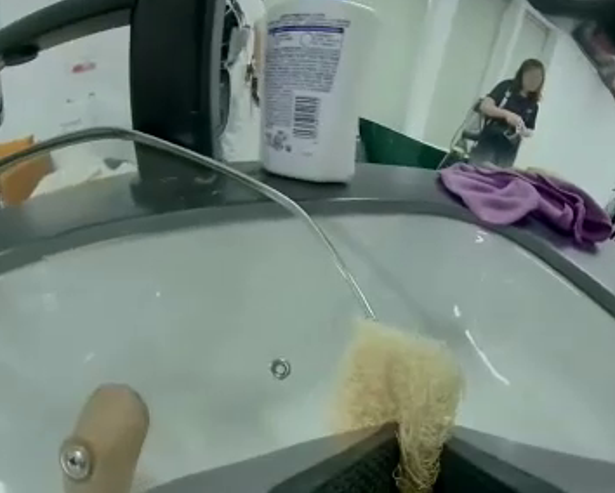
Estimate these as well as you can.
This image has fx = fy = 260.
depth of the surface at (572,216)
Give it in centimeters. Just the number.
15.2

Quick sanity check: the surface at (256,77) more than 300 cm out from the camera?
No.

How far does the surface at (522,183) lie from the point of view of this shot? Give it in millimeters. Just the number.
188

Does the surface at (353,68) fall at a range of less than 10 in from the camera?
Yes.

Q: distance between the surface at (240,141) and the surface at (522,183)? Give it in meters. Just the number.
1.903

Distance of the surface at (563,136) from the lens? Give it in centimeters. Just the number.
269.9

